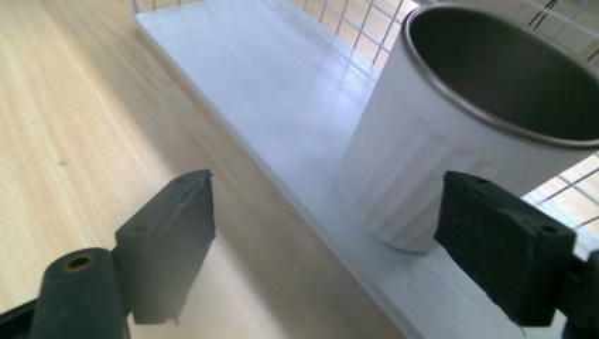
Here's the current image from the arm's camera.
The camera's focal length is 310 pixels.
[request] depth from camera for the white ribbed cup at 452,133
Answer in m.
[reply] 0.107
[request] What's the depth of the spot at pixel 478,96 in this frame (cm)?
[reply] 16.2
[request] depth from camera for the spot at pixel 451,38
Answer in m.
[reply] 0.150
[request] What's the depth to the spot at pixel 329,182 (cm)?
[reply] 19.6
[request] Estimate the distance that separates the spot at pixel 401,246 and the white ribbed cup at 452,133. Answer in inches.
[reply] 3.3
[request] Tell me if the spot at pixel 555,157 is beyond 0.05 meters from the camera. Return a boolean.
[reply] True
